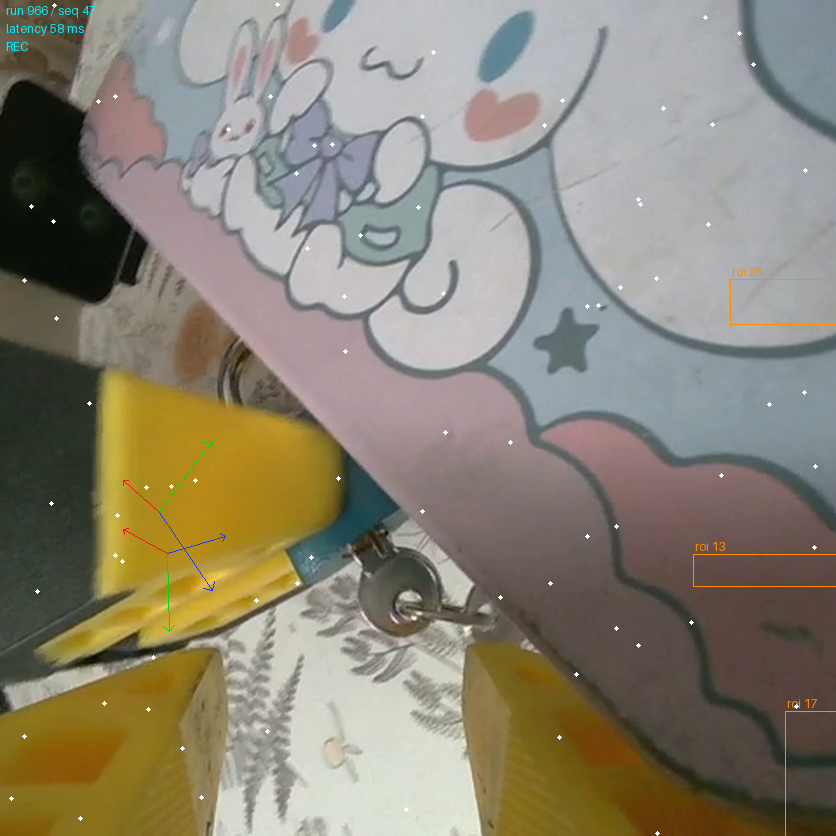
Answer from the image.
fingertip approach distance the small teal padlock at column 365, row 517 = 0.02 metres
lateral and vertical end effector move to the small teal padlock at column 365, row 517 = right by 0.00 metres, then up by 0.01 metres
